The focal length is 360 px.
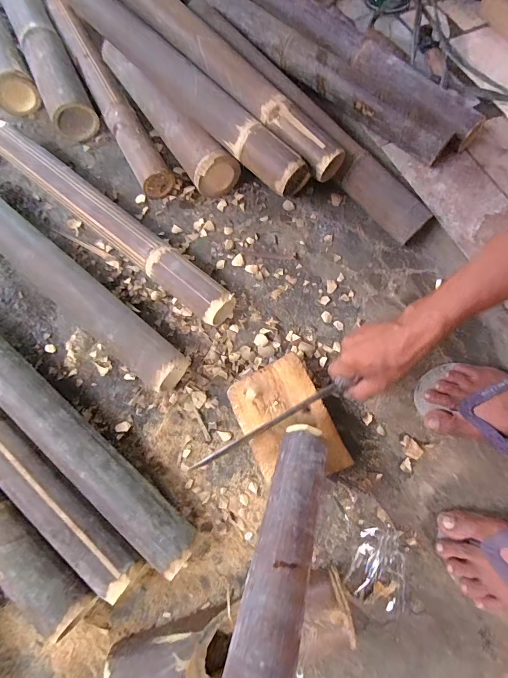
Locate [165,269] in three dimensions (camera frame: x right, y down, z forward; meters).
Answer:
(-0.129, -0.104, 0.543)

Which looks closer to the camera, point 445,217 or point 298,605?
point 298,605

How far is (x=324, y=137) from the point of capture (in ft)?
1.711

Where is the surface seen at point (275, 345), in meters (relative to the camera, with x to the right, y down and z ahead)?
(0.036, 0.009, 0.563)

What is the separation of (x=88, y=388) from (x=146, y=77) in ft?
1.727

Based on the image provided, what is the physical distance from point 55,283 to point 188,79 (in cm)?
37.8

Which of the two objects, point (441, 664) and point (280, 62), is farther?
point (280, 62)

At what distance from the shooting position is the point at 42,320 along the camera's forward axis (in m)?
0.595

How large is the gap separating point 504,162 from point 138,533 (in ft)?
2.603

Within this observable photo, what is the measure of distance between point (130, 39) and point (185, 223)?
308mm

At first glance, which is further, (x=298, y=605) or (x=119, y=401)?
(x=119, y=401)

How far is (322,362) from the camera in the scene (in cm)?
54.9

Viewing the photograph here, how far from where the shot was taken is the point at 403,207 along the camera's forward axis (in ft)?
1.750

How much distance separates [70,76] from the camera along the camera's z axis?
25.88 inches

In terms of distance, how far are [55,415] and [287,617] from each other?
367 mm

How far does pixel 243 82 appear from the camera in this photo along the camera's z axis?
54.9cm

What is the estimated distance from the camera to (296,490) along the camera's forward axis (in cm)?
38.4

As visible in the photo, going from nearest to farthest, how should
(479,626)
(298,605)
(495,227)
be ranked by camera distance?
(298,605) < (479,626) < (495,227)

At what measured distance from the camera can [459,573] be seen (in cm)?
44.6

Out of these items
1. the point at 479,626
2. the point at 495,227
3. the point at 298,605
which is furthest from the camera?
the point at 495,227

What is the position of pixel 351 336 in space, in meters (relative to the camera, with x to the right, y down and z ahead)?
(0.126, -0.004, 0.456)

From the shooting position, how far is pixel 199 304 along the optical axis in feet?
1.742

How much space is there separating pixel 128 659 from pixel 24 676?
0.150m
